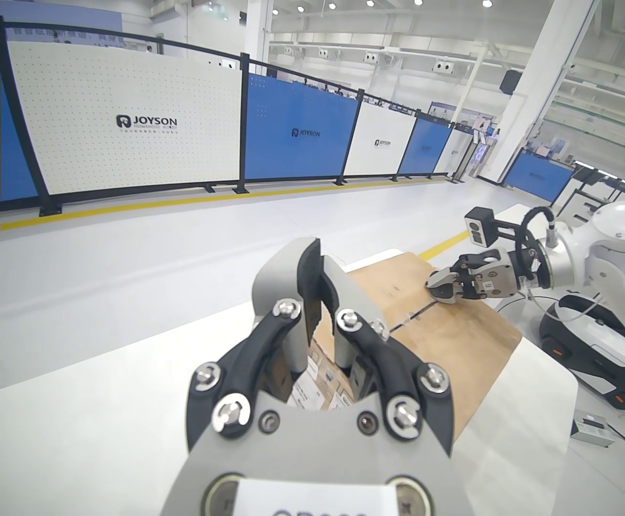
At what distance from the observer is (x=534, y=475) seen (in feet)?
1.064

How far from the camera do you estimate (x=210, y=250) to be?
1562 millimetres

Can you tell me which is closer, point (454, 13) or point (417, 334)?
point (417, 334)

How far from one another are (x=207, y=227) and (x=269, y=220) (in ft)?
1.707

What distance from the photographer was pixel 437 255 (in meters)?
2.195

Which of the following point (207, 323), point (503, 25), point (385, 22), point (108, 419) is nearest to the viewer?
point (108, 419)

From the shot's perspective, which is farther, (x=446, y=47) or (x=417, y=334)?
(x=446, y=47)

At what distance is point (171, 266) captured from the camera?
1.369m

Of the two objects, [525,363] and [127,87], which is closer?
[525,363]

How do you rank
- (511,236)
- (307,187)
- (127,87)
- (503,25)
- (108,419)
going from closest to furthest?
(108,419) < (511,236) < (127,87) < (307,187) < (503,25)

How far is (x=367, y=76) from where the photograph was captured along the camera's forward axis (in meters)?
5.784

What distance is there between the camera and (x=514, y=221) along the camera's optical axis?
140.1 centimetres

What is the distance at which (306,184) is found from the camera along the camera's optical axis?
2979 mm

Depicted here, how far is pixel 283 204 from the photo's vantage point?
93.92 inches

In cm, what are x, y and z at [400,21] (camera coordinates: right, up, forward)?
(191.4, 558.4, 510.4)

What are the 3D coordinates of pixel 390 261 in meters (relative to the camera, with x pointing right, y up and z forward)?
(0.136, -0.006, 0.442)

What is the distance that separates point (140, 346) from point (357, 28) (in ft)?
26.031

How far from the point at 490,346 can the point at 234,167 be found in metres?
2.433

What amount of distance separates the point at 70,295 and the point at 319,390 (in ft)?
4.749

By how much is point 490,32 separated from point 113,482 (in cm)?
759.3

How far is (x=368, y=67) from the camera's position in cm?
570.1

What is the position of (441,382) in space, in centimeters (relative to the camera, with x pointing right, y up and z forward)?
(3.7, -3.8, 6.9)

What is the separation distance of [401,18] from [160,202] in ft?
22.581
